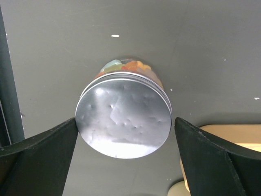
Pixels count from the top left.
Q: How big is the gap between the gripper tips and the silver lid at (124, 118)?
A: The Euclidean distance from the gripper fingertips to the silver lid at (124, 118) is 1.6 cm.
